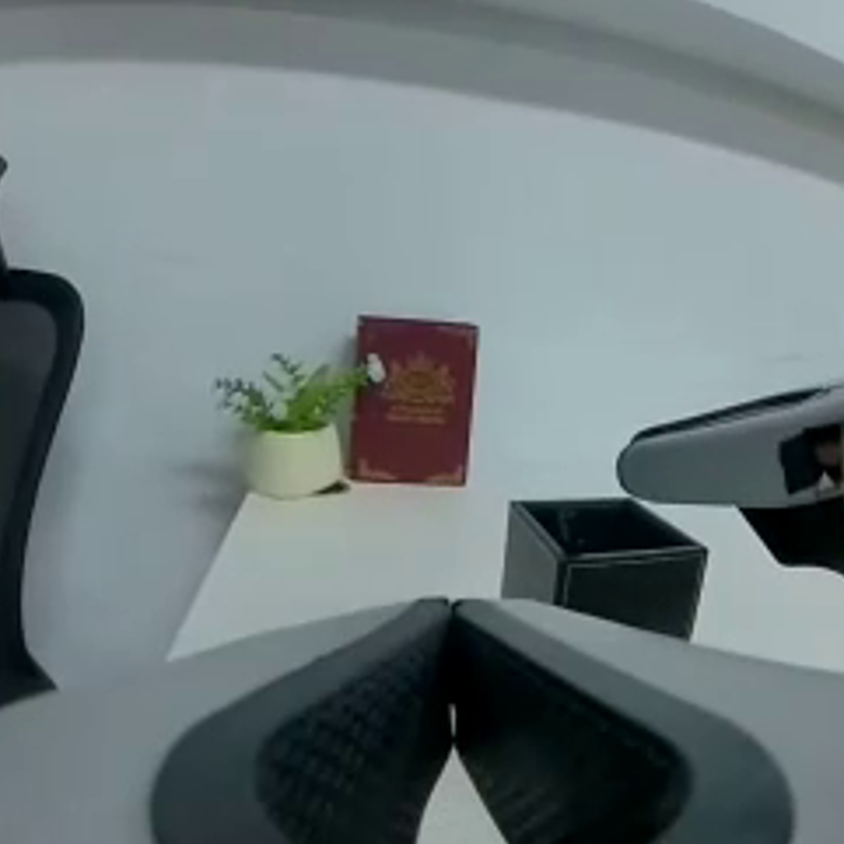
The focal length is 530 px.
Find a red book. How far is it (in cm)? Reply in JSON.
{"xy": [418, 411], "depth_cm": 68.7}
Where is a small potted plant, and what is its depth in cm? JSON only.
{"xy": [292, 407], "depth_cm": 63.0}
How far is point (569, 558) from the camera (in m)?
0.239
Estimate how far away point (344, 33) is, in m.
0.696
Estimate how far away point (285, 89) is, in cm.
68.4
